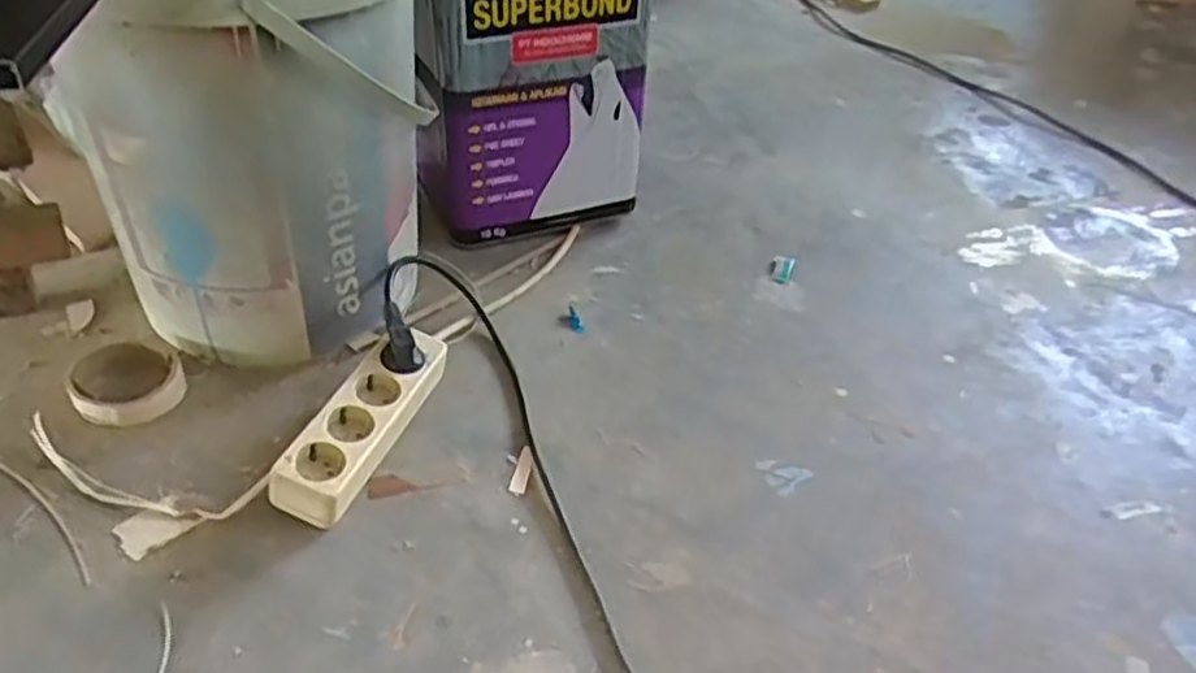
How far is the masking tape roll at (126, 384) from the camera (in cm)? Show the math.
Endpoints: (65, 384), (187, 384)
Physical size ≈ 10.8 cm
Size in the image = 187 − 65 = 122 px
Focal length ≈ 860 px
Distance from the camera = focal length × physical size / size in the image = 860 × 10.8 / 122 = 76.1 cm
